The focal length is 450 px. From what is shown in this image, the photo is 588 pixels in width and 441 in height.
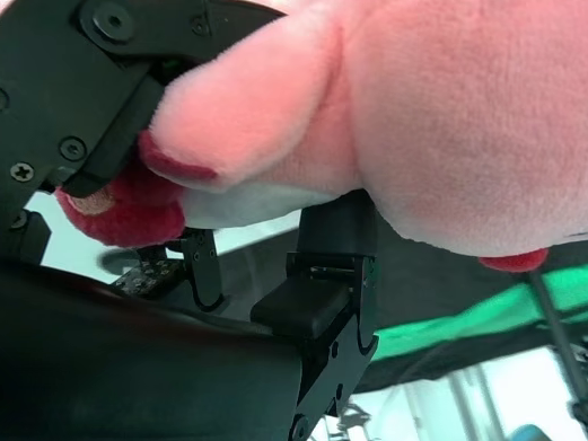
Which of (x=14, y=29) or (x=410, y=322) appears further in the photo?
(x=410, y=322)

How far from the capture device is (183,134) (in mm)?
77

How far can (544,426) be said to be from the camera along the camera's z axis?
896 mm

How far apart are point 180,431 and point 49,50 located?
0.195 ft

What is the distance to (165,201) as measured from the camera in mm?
94

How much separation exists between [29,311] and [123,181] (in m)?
0.036

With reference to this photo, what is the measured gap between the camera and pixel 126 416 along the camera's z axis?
60 mm

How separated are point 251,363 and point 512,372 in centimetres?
100.0

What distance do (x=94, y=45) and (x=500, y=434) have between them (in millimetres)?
1066

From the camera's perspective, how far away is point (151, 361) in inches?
2.52

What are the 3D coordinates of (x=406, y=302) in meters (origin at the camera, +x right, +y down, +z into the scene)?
(0.201, 0.147, 0.780)

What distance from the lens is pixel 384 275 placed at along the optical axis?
79.8cm

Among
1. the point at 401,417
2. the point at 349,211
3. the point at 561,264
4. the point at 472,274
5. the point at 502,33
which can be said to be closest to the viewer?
the point at 502,33

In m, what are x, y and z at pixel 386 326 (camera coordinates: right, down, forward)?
(0.164, 0.188, 0.776)

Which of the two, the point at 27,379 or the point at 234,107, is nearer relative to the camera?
the point at 27,379

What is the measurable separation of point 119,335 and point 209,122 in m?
0.038

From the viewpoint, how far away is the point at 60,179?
68 millimetres

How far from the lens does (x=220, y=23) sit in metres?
0.083

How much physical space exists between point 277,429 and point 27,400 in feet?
0.142

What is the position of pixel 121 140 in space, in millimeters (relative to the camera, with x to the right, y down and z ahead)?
(-28, -13, 75)

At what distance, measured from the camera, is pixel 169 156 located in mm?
77

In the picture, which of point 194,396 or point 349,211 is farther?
point 349,211

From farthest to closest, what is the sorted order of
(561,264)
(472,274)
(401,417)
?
(401,417) → (472,274) → (561,264)
